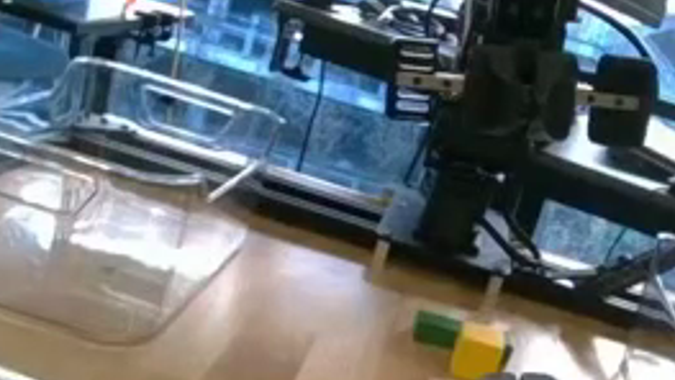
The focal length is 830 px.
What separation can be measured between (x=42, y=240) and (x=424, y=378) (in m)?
0.261

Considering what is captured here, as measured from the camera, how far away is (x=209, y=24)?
3.658m

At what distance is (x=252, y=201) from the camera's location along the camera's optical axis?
747 millimetres

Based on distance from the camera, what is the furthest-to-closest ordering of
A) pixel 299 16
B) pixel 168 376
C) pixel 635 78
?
pixel 299 16 → pixel 635 78 → pixel 168 376

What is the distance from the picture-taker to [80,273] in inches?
21.24

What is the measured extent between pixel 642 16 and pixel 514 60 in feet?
2.886

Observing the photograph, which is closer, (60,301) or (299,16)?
(60,301)

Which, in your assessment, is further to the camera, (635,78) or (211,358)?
(635,78)

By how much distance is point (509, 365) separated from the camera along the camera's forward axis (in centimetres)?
60.8

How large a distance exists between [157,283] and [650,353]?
440mm

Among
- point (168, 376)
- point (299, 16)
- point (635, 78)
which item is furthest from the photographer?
point (299, 16)

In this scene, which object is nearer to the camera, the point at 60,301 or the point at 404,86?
the point at 60,301

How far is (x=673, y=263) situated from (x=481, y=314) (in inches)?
7.77

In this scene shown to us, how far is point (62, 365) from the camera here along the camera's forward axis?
46.6 centimetres

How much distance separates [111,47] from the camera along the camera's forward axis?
2.354m

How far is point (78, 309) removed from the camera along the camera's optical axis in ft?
1.720

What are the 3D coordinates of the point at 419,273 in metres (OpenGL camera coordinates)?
(0.076, -0.077, -0.752)

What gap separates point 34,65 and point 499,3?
9.002ft

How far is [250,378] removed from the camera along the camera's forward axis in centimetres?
50.2

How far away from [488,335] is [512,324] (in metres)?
0.119

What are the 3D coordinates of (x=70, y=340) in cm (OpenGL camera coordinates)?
(-15.3, -8.8, -49.6)

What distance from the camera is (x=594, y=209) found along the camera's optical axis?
113.3 cm

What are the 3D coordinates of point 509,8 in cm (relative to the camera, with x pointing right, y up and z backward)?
(12.6, 13.0, -60.4)
